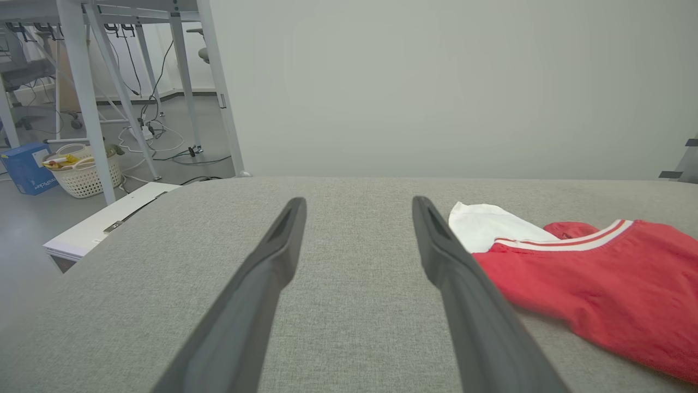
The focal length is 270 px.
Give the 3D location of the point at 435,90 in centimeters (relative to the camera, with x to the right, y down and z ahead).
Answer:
(20.1, -22.4, 60.5)

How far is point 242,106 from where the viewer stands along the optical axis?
66.1cm

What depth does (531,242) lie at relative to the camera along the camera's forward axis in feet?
0.885

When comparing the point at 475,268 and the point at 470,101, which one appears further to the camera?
the point at 470,101

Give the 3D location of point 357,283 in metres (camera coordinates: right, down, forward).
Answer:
(0.009, 0.094, 0.260)

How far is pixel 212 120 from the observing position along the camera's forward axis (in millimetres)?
2117

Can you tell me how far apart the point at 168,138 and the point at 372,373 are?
2047 millimetres

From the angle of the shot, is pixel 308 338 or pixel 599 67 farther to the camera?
pixel 599 67

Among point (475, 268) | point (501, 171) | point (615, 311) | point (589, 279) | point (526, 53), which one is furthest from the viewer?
point (501, 171)

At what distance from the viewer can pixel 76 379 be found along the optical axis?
0.189 metres

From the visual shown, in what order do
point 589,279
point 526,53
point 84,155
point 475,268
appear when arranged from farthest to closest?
point 84,155, point 526,53, point 589,279, point 475,268

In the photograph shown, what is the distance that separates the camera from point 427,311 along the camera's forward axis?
23.3 centimetres

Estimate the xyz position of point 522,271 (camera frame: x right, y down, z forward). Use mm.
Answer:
(164, 78, 245)

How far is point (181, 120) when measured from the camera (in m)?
2.113

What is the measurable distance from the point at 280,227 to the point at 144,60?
2699mm

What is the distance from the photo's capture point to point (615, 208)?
1.219ft

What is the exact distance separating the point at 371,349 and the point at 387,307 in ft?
0.133

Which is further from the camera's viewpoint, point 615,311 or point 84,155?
point 84,155

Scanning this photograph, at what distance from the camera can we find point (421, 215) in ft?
0.316

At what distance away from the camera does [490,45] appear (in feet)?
1.805

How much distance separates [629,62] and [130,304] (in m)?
0.957

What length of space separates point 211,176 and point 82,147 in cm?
60.2

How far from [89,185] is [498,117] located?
5.059 ft
